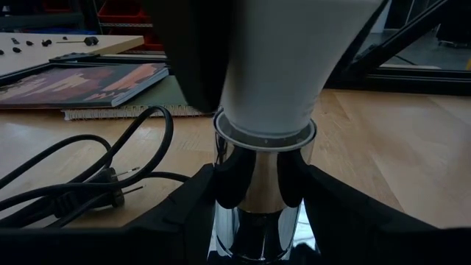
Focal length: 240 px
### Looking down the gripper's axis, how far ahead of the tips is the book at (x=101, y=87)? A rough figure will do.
8 inches ahead.

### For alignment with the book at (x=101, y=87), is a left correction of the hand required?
Yes.

